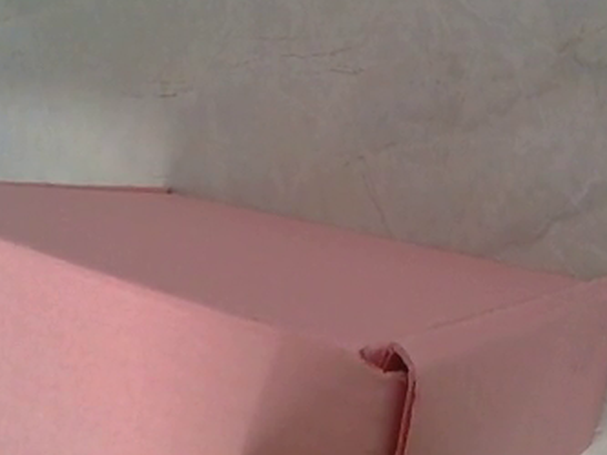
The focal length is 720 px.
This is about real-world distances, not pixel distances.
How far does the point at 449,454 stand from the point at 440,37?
124mm

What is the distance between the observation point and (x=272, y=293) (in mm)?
106

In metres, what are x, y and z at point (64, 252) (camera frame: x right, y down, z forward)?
(-0.039, 0.004, 0.121)

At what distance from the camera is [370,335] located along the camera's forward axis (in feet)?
0.285

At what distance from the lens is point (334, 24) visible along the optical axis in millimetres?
204

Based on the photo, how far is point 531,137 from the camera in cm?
17.0

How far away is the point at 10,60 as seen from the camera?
301 mm

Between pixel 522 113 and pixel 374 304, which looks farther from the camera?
pixel 522 113

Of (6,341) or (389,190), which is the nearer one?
(6,341)

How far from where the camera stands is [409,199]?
0.191 meters

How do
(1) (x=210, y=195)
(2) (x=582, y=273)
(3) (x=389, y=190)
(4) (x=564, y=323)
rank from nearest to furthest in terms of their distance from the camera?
(4) (x=564, y=323), (2) (x=582, y=273), (3) (x=389, y=190), (1) (x=210, y=195)

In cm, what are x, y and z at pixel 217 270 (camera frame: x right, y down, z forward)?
(-1.4, 0.7, 12.0)

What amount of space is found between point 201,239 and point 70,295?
0.043 meters

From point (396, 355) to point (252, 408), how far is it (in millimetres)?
20

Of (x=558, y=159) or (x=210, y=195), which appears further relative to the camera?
(x=210, y=195)

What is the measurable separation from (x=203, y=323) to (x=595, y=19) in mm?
119

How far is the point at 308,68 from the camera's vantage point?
8.26 inches

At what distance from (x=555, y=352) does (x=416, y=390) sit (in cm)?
5.0

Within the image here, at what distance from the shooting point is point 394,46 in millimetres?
192

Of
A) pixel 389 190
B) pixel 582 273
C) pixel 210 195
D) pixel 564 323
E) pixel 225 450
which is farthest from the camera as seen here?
pixel 210 195

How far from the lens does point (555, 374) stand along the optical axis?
4.79 inches

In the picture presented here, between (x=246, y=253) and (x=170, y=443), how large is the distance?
4.7cm

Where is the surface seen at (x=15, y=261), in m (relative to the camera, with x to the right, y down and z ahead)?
(-0.048, 0.006, 0.122)
